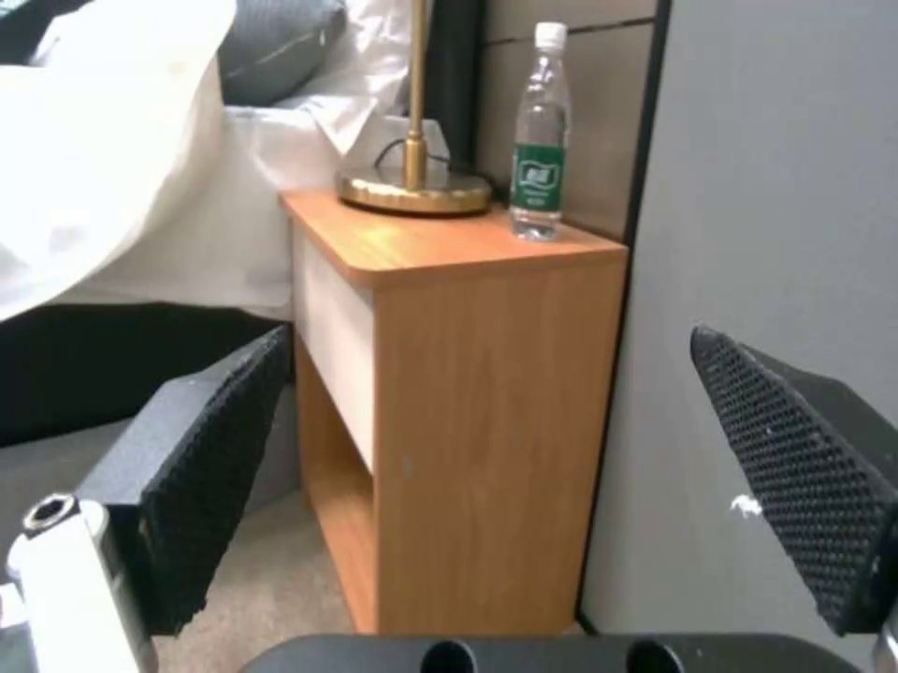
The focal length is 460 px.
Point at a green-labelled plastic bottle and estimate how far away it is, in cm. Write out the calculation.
Pixel: (538, 141)
Edges: (516, 128), (569, 132)
Size in pixels = sqrt((569 - 516)^2 + (132 - 128)^2) = 53 px
Real size ≈ 5.7 cm
Distance from the camera = focal length * real size / size in pixels = 460 * 5.7 / 53 = 49.5 cm
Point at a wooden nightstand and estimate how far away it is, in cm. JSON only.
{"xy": [469, 374], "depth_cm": 47.8}
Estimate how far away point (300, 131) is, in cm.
74.7
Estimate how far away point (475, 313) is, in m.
0.45
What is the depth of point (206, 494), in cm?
8.4
